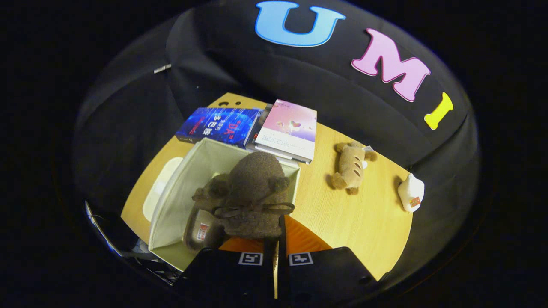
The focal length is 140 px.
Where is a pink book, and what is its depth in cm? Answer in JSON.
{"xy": [289, 128], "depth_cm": 39.6}
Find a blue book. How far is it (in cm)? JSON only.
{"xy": [218, 125], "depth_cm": 41.7}
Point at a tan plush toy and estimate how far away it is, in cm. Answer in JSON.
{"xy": [350, 167], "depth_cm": 40.4}
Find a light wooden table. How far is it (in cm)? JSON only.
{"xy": [355, 222], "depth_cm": 34.9}
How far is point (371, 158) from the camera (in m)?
0.449
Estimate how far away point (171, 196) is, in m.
0.187
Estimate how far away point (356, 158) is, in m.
0.426
